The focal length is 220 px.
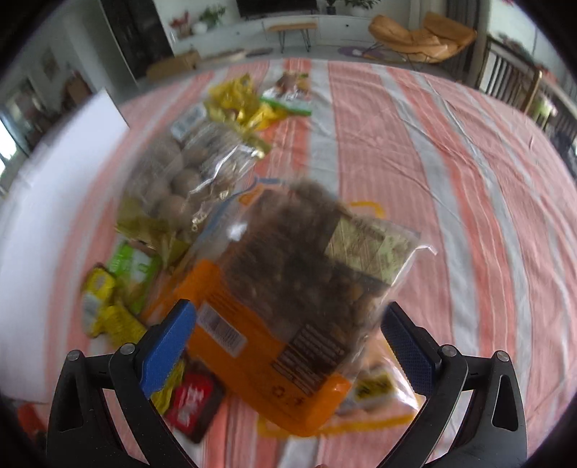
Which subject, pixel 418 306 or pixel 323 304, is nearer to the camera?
pixel 323 304

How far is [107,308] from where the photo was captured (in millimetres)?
127

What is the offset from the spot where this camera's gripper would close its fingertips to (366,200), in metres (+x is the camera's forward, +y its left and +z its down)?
(0.028, -0.059, -0.065)

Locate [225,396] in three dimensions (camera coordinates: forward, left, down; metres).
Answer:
(0.106, 0.036, 0.096)

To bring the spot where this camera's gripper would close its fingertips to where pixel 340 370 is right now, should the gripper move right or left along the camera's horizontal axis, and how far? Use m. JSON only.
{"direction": "right", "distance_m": 0.021}

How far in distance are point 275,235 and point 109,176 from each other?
0.28m

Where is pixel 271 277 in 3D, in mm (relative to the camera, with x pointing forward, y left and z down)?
(96, 6, 17)

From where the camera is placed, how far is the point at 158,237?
0.402 feet

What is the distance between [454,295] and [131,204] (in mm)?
224

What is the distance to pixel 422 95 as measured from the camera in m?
0.23

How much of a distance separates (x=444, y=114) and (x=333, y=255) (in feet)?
0.92

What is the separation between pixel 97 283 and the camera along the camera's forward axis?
135 mm

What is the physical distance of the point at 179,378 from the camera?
0.342ft

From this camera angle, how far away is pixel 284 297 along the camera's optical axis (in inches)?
3.62

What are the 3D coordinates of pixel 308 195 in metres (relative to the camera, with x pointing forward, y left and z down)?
(0.107, -0.011, -0.021)

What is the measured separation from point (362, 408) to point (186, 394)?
10.2cm

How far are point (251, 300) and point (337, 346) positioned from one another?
43 mm

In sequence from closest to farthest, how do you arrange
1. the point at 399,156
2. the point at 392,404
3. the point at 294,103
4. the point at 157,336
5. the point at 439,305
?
the point at 157,336
the point at 392,404
the point at 439,305
the point at 399,156
the point at 294,103

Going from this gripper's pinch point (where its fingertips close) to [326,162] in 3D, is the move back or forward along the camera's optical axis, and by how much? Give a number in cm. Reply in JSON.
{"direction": "forward", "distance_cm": 4.9}

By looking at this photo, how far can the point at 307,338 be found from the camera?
84 millimetres

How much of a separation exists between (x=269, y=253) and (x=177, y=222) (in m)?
0.06

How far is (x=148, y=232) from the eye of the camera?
0.404 feet

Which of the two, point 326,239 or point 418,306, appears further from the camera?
point 418,306

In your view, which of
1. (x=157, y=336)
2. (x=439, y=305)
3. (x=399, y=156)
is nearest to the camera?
(x=157, y=336)

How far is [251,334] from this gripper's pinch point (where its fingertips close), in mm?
40

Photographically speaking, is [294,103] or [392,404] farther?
[294,103]

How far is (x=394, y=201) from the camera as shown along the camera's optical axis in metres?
0.15
